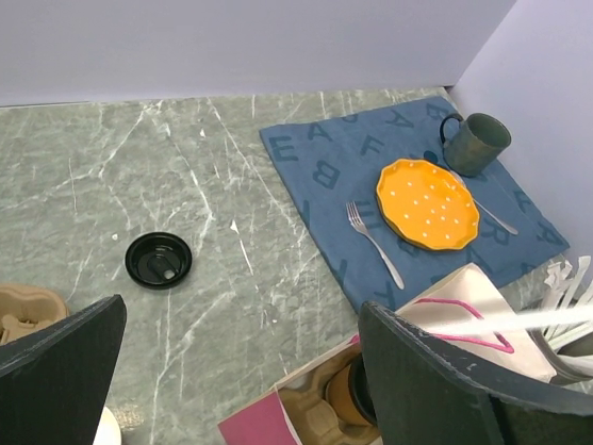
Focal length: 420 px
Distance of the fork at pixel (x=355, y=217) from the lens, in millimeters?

Its depth is about 700 mm.

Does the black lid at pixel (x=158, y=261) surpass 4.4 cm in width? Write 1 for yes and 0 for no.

1

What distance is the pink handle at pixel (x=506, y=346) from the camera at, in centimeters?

It's roughly 34.3 cm from the lens.

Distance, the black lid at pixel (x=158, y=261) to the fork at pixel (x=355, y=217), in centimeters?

About 33.2 cm.

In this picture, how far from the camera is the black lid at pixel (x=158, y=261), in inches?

Its depth is about 23.1 in.

